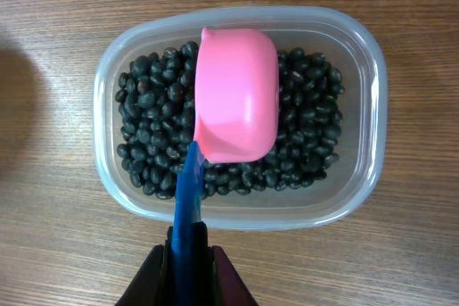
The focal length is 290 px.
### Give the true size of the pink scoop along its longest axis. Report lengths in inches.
I'd guess 2.6in.

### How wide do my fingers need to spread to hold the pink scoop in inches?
I'd say 1.6in.

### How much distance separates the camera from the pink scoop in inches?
Roughly 5.4in.

